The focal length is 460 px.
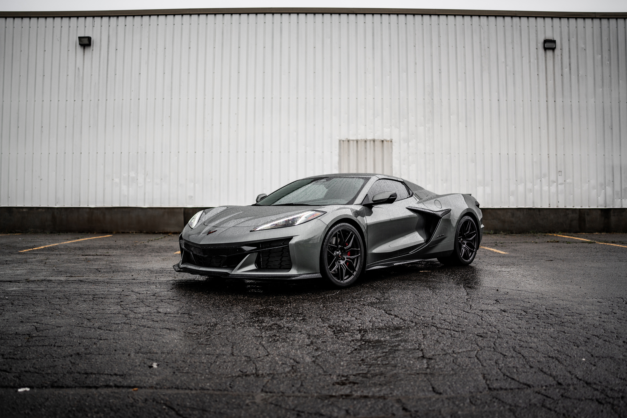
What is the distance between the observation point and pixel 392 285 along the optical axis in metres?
4.72

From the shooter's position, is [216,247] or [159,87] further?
[159,87]

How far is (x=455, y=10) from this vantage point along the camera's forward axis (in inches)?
512

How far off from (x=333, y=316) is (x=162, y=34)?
39.5 feet

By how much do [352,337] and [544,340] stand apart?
3.92 feet

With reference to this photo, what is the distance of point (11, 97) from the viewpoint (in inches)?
515

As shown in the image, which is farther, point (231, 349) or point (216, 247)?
point (216, 247)

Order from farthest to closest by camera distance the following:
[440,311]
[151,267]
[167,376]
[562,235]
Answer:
[562,235] > [151,267] > [440,311] > [167,376]

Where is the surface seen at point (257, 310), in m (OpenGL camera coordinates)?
(-0.45, -0.82, -3.67)

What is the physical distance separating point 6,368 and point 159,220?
34.9 feet

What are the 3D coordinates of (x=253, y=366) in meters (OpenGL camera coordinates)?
(-0.32, -0.84, -2.43)

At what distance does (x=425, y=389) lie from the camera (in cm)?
214

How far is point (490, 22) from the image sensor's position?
13047 millimetres

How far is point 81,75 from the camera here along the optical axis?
516 inches

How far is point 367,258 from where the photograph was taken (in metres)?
4.83

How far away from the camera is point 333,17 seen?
13.0 m

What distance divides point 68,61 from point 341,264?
12.2m

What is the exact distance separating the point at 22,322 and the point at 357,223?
3018 millimetres

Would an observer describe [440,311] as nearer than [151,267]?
Yes

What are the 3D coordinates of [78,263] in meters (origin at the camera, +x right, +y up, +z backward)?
(-3.30, -0.76, -6.43)

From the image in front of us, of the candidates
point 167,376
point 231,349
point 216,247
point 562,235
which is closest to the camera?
point 167,376

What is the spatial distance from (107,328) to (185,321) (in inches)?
20.4

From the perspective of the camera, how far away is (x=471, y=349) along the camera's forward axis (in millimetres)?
2697
